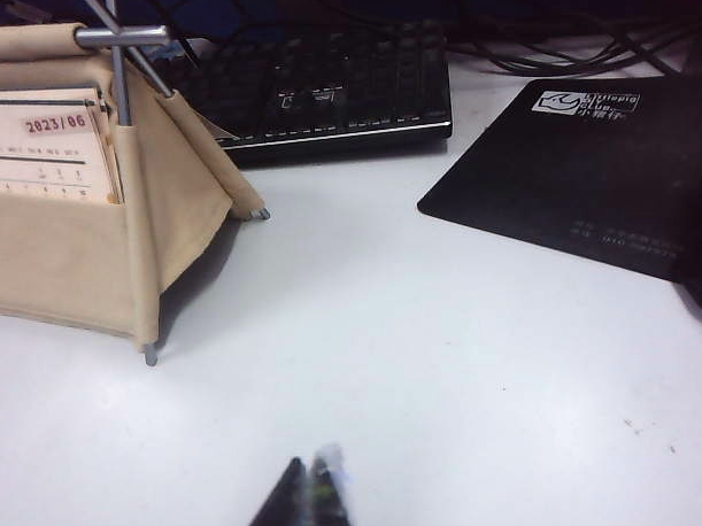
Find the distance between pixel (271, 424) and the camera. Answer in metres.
0.236 meters.

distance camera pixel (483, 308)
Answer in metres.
0.271 meters.

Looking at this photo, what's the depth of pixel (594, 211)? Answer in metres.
0.313 meters.

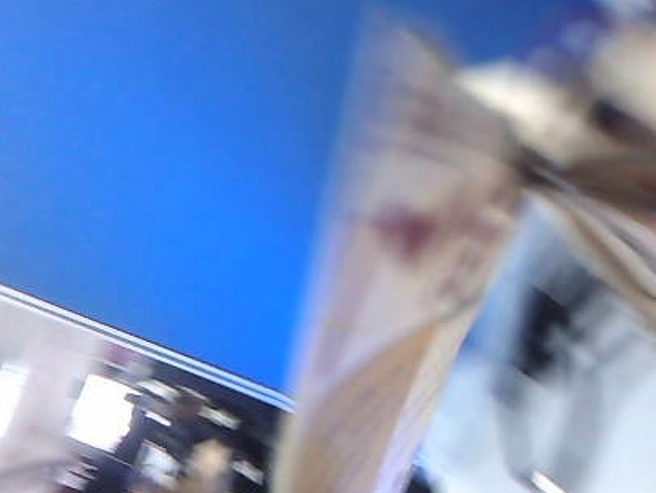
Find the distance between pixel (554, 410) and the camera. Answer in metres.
0.390 meters.

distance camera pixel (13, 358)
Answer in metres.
3.929 meters.

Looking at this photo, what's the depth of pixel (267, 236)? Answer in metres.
0.501 meters.

